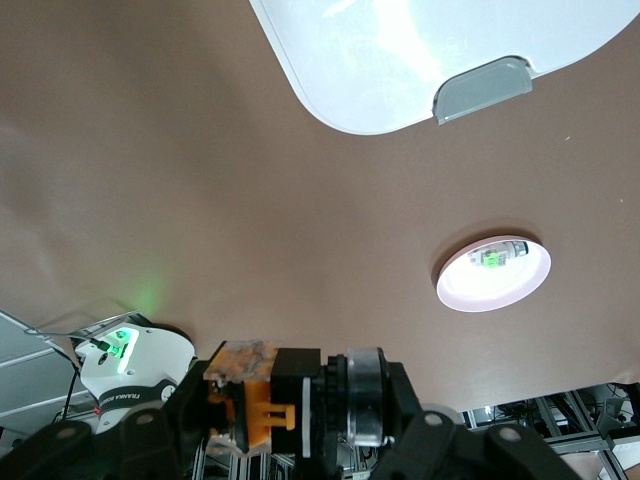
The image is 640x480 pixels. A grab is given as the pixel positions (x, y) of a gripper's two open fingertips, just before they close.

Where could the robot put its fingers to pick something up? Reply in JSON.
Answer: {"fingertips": [[444, 309], [465, 286]]}

